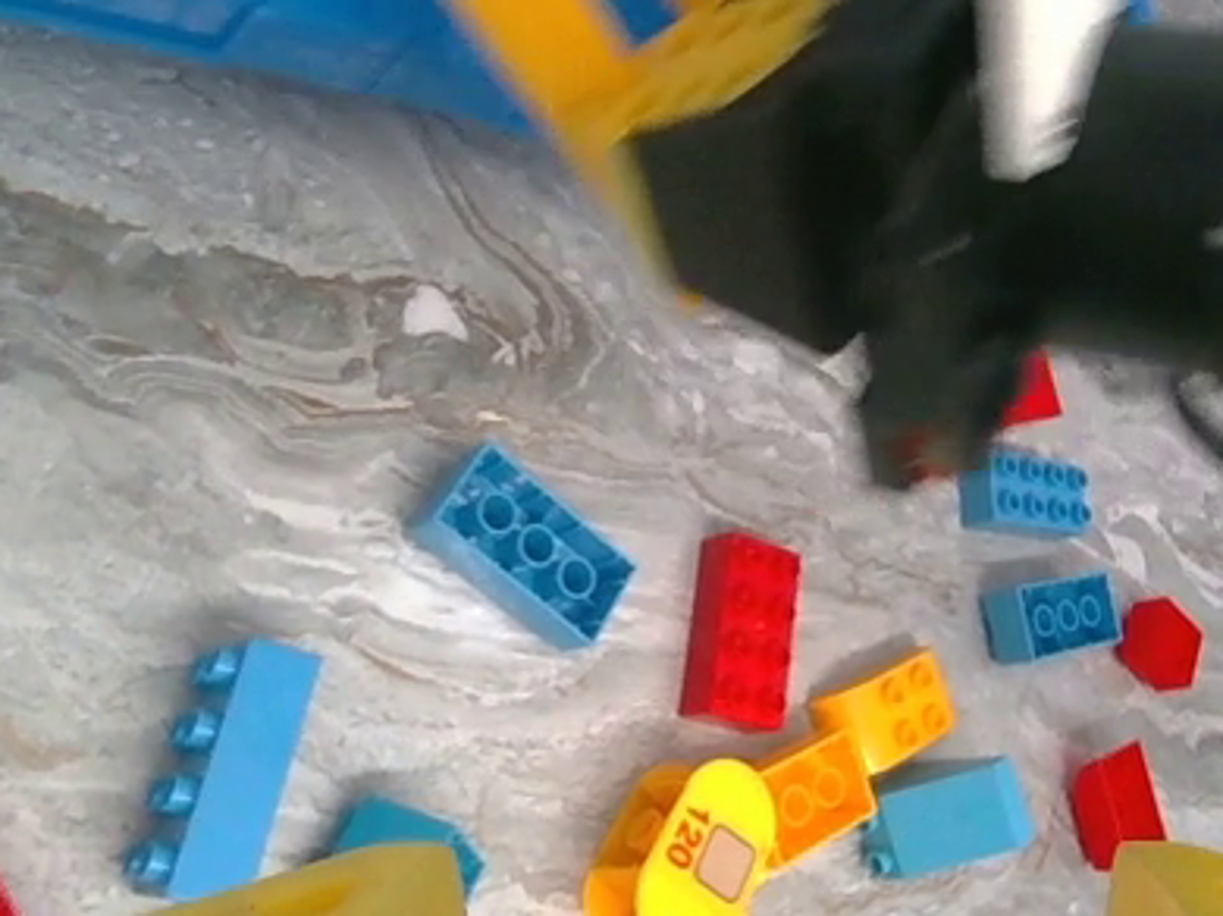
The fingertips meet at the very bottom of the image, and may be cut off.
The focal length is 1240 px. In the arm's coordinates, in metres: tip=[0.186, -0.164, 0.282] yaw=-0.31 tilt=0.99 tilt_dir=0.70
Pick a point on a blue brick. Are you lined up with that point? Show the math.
Blue brick: at (211, 807)
Spot straight below the gripper: (73, 886)
Offset right in the picture ≈ 0.021 m
Offset up in the picture ≈ 0.018 m
Picture right, in the arm's axes = (cos(yaw), sin(yaw)) = (cos(-0.31), sin(-0.31)) = (0.952, -0.305)
Picture up, in the arm's axes = (-sin(yaw), cos(yaw)) = (0.305, 0.952)
Move = offset right × picture right + offset up × picture up = 0.021 × (0.952, -0.305) + 0.018 × (0.305, 0.952) = (0.025, 0.011) m
Goal = tip + move = (0.186, -0.164) + (0.025, 0.011) = (0.211, -0.153) m
Length of the move = √(0.025² + 0.011²) = 0.027 m
Lined up (within 0.02 m)? 0.027 ≥ 0.02, so no
